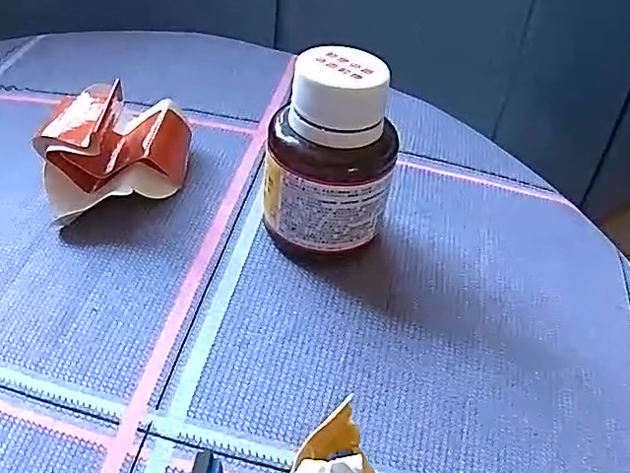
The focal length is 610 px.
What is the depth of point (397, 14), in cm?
58.9
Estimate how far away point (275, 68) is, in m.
0.306
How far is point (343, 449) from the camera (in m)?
0.119
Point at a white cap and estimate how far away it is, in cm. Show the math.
Position in the image: (336, 83)
Edge pixels: (291, 93), (387, 100)
Apparent size = √((387 − 291)² + (100 − 93)²) = 96 px
Real size ≈ 2.9 cm
Distance from the camera = focal length × real size ÷ apparent size = 610 × 2.9 ÷ 96 = 18.4 cm
